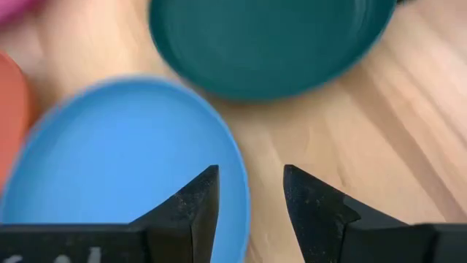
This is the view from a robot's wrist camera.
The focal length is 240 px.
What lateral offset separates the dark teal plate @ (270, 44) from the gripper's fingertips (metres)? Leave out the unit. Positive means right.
+0.02
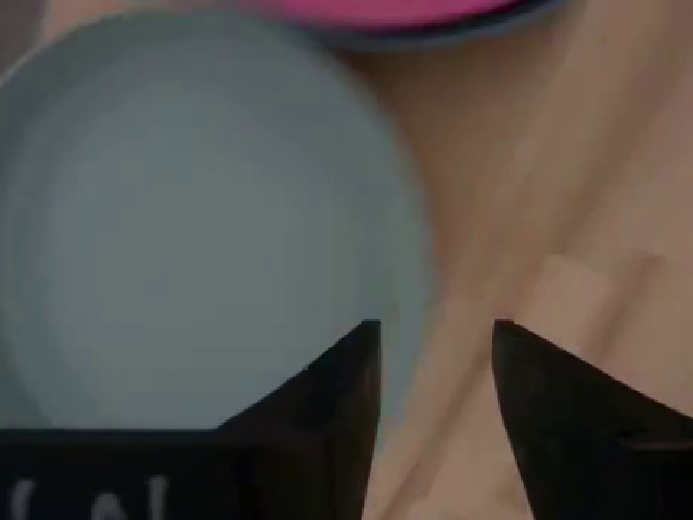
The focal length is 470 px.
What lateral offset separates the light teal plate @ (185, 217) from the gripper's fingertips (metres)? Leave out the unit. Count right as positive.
-0.17
